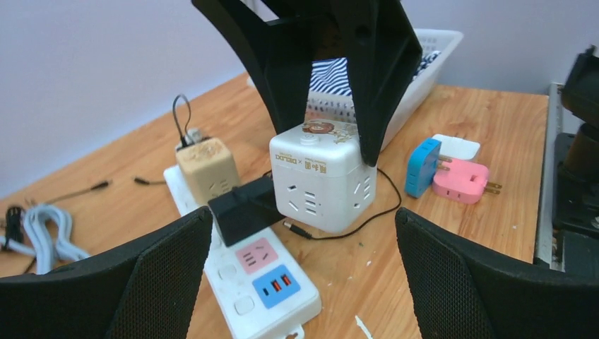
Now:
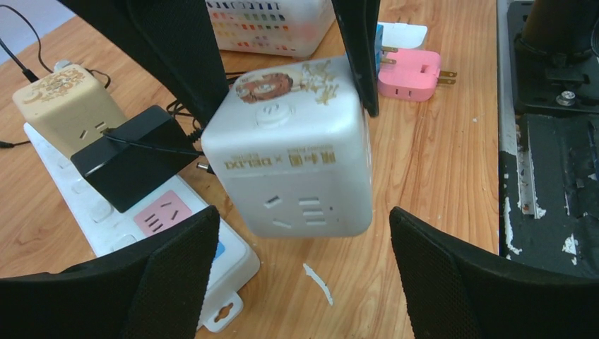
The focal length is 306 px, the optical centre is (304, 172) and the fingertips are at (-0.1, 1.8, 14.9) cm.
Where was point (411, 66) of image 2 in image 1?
[462, 174]
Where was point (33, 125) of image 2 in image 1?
[186, 176]
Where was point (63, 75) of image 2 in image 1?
[209, 145]
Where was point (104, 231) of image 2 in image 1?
[214, 258]
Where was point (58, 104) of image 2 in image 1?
[204, 164]
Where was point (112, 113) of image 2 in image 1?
[233, 174]
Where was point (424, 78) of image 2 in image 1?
[473, 185]
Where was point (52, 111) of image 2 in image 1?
[200, 169]
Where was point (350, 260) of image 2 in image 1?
[393, 321]
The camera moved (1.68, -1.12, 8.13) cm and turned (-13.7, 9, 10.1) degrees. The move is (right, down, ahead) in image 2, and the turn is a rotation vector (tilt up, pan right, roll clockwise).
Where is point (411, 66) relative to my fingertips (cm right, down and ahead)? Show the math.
In image 1: (462, 174)
Lens distortion: small
With the camera's turn undone = (462, 174) rotated by (13.7, -9, -10.1) degrees = (401, 79)
Shift in y = 79 - 66 = 13 px
Pixels from centre = 79 - 172 = -93 px
Depth = (focal length × move down - pixels from centre × move ahead) / shift = (306 × (-1.12) - (-93) × 8.13) / 13 = (-342.72 - (-756.09)) / 13 = 413.37 / 13 = 31.8 cm
Right of the camera = (x - centre x) × depth / focal length = (411 - 304) × 31.8 / 306 = 11.1 cm
Down from the camera = (y - centre y) × depth / focal length = (66 - 172) × 31.8 / 306 = -11.0 cm
From the fingertips = (right, down, depth) - fingertips = (11.1, -11.0, 31.8) - (-0.1, 1.8, 14.9) = (11.2, -12.8, 16.9) cm
If I closed now, would that point be between the fingertips? no
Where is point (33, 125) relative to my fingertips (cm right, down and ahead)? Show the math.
In image 1: (186, 176)
Lens distortion: small
With the camera's turn undone = (186, 176) rotated by (13.7, -9, -10.1) degrees = (120, 127)
Shift in x = 120 - 33 = 87 px
Pixels from centre = 120 - 304 = -184 px
Depth = (focal length × move right - pixels from centre × move ahead) / shift = (306 × 1.68 - (-184) × 8.13) / 87 = (514.08 - (-1495.92)) / 87 = 2010 / 87 = 23.1 cm
Right of the camera ≈ -20.8 cm
Down from the camera ≈ -3.6 cm
From the fingertips = (right, down, depth) - fingertips = (-20.8, -3.6, 23.1) - (-0.1, 1.8, 14.9) = (-20.7, -5.4, 8.2) cm
If I closed now, would that point be between the fingertips? no
